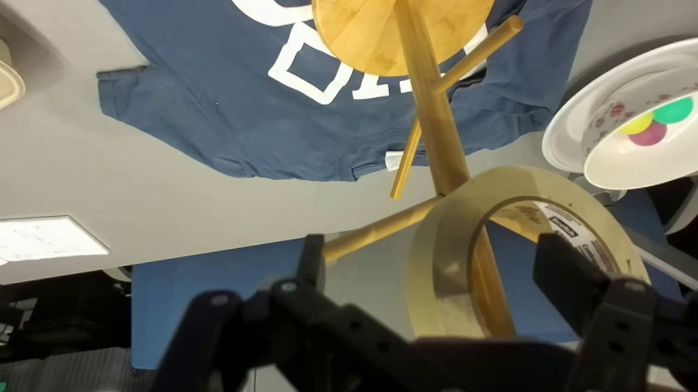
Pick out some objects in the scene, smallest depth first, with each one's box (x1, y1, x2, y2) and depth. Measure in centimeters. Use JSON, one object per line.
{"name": "green ball", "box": [654, 97, 694, 124], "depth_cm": 44.2}
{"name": "blue t-shirt", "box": [98, 0, 591, 181], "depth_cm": 44.9}
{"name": "yellow ball", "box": [618, 112, 653, 135], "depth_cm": 45.8}
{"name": "pink ball", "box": [628, 121, 667, 146], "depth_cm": 47.4}
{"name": "white paper bowl", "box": [581, 68, 698, 190], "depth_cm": 51.7}
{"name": "white plate", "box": [542, 38, 698, 173], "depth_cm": 52.8}

